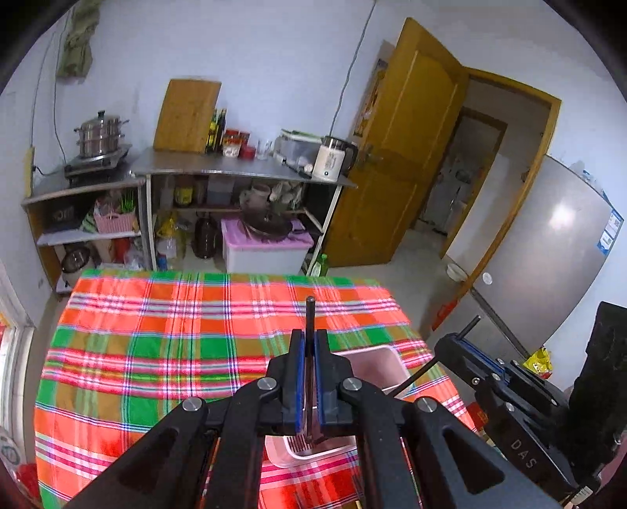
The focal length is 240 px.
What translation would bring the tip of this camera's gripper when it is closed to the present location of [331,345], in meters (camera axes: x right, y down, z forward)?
(0.037, 0.092, 0.282)

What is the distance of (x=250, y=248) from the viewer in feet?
4.211

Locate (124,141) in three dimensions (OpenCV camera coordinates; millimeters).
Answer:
(-1090, -772, 924)

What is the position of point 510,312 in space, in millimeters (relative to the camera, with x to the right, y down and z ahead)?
(907, 174, 803)

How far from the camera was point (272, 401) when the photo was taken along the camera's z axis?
7.6 cm

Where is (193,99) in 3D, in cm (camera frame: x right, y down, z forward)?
(-64.5, -96.1, 94.6)

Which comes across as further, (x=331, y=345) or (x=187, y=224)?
(x=187, y=224)

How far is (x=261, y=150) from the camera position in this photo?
51.90 inches

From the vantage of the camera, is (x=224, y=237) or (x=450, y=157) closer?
(x=224, y=237)

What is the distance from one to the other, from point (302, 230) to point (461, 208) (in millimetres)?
3199

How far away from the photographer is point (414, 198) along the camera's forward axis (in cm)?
178.5

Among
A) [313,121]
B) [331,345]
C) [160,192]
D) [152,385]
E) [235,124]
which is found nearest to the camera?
[152,385]

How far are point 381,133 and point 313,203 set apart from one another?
66.1 centimetres

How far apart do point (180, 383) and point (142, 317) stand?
15.2cm

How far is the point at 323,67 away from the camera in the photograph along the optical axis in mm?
1120

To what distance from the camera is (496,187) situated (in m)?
2.019

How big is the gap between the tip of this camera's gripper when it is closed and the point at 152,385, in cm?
28.3

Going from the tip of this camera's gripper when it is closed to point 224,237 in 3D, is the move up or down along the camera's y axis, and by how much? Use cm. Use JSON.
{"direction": "up", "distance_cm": 23.8}

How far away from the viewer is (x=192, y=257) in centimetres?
151.9

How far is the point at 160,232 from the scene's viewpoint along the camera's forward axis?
1.176 meters

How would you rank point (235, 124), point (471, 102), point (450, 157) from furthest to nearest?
point (450, 157), point (471, 102), point (235, 124)

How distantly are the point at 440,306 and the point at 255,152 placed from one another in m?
1.929

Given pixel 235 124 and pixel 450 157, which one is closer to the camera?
pixel 235 124

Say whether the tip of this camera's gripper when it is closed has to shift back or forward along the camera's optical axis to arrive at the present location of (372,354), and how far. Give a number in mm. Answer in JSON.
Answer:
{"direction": "forward", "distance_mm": 137}

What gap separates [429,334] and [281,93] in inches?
76.51

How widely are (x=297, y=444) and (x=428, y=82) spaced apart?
1883 millimetres

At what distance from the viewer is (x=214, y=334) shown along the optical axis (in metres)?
0.365
